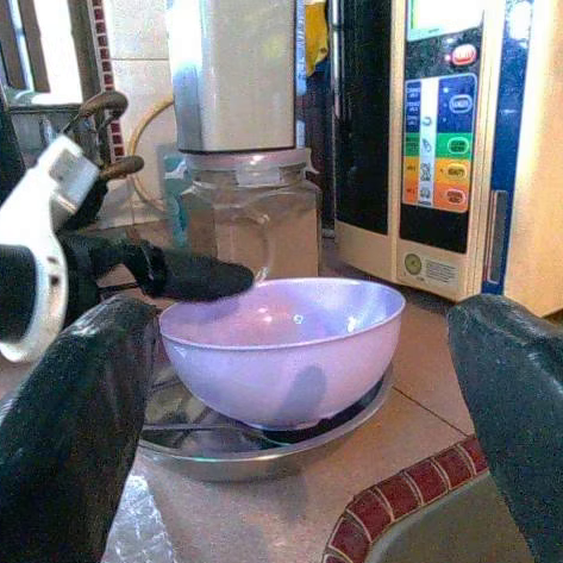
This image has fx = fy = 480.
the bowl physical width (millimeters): 117
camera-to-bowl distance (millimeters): 220
